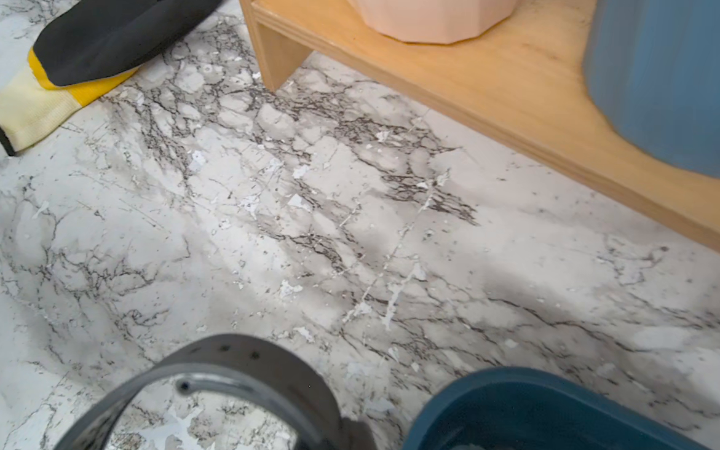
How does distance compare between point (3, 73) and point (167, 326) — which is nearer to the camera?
point (167, 326)

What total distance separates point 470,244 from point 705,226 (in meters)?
0.112

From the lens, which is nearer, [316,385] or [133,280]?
[316,385]

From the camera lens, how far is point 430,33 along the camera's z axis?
228 millimetres

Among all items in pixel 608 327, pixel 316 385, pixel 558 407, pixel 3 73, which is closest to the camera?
pixel 316 385

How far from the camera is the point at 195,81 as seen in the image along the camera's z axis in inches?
13.53

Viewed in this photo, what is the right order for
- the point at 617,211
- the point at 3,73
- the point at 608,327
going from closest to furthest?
the point at 608,327, the point at 617,211, the point at 3,73

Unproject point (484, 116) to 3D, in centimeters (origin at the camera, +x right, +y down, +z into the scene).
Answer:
(6.4, -5.3, 22.1)

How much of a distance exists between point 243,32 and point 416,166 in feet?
0.676

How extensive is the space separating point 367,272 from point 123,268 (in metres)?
0.167

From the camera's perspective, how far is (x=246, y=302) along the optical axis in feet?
0.850

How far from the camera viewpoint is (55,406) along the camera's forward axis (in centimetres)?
23.4

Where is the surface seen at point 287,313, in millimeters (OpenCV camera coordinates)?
(-46, 51, 256)

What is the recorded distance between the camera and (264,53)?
302 millimetres

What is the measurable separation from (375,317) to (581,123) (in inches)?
5.75

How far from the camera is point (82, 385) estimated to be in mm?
239

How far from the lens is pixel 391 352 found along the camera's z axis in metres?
0.245

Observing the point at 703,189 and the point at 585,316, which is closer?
the point at 703,189

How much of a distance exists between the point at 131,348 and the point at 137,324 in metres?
0.014

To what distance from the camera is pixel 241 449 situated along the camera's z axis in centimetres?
22.4

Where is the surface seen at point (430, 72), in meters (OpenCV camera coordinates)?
(0.038, -0.079, 0.233)

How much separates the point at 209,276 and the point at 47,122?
0.206m

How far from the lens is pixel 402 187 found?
29.2 cm
